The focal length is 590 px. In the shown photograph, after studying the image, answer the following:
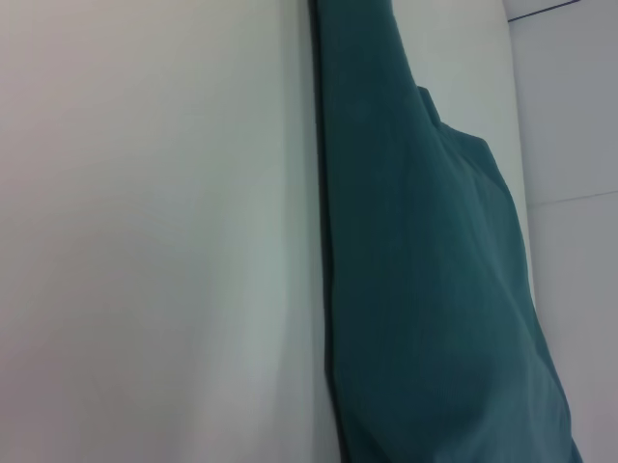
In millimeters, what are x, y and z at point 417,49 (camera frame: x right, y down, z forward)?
(78, -126, 401)

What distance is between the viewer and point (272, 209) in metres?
0.185

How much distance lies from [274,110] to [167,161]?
6.4cm

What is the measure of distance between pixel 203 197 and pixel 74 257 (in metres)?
0.046

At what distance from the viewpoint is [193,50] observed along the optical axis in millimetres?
159

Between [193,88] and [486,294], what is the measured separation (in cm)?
13.2

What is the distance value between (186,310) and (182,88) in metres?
0.057

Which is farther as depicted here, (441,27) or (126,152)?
(441,27)

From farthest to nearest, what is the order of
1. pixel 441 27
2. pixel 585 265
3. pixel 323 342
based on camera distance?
1. pixel 585 265
2. pixel 441 27
3. pixel 323 342

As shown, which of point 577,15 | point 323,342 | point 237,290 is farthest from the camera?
point 577,15

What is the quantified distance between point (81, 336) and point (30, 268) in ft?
0.054

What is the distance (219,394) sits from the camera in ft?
0.480

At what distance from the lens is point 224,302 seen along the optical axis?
0.154m

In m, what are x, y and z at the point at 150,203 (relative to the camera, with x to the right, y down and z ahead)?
(-0.035, -0.007, 0.135)

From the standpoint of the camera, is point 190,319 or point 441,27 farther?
point 441,27

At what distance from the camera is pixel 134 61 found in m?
0.137

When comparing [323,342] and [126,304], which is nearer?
[126,304]

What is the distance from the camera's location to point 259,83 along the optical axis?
0.190 m

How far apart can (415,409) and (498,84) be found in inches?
27.47

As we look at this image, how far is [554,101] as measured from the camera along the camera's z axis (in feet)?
3.172

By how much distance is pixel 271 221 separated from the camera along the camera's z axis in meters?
0.184

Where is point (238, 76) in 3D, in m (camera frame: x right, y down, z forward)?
(-0.020, -0.048, 0.179)

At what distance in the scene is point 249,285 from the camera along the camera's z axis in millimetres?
166
